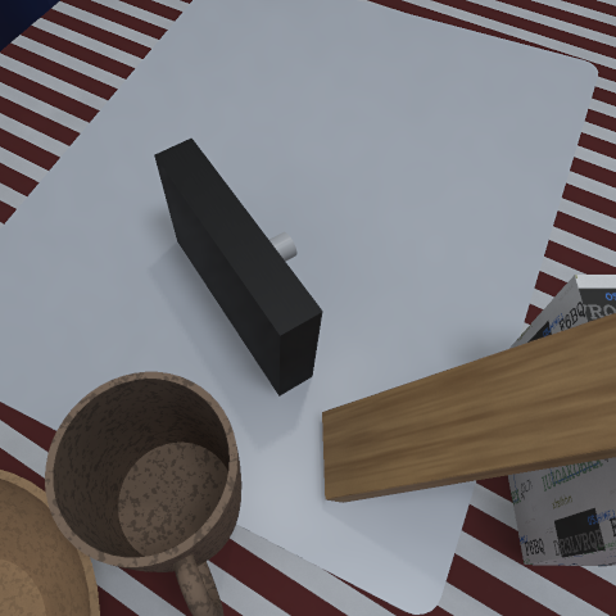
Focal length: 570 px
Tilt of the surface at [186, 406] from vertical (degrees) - 1 degree
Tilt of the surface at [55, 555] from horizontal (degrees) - 48 degrees
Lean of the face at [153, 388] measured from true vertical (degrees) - 1 degree
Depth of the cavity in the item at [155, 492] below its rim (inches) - 4 inches
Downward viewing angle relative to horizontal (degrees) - 62 degrees
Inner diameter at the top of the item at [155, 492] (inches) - 3 inches
